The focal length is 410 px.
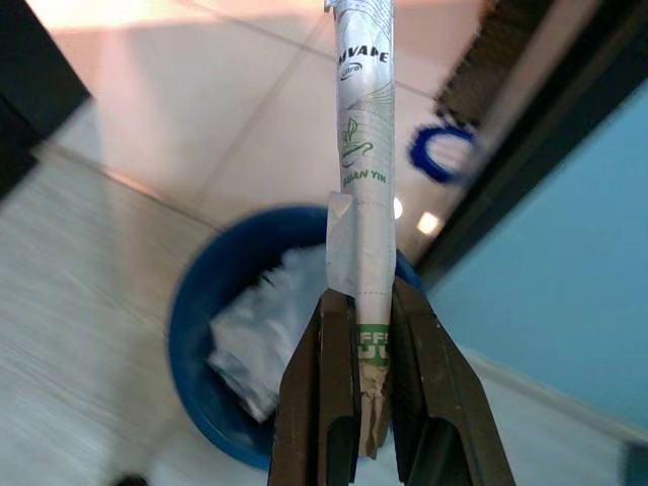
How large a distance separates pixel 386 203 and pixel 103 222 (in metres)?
0.833

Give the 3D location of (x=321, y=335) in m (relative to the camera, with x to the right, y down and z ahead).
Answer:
(-0.001, 0.019, 0.080)

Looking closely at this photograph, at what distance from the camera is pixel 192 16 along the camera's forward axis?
3.306 feet

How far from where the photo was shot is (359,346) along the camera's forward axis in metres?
0.089

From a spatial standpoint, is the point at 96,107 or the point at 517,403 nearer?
the point at 517,403

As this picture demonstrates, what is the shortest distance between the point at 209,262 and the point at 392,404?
0.417 meters

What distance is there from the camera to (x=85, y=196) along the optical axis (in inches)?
32.30

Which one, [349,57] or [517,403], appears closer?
[349,57]

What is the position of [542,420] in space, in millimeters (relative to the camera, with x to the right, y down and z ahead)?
(351, 294, 663)

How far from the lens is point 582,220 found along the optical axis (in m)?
0.268

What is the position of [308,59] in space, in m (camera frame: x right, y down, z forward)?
(-0.042, -0.429, 0.972)

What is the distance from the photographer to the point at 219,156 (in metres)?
0.859

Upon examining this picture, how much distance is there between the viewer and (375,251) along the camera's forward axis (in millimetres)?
94

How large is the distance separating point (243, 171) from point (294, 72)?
0.287 meters

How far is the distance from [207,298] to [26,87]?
0.631 metres

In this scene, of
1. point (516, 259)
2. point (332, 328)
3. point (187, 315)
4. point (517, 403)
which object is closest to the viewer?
point (332, 328)

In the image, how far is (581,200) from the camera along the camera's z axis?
0.253 meters

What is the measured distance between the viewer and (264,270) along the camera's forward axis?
0.553 metres

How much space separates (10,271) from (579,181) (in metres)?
0.896

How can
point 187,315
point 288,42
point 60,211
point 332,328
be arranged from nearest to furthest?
point 332,328, point 187,315, point 60,211, point 288,42

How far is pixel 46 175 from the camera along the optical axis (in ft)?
2.743

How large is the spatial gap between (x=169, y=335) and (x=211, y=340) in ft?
0.298
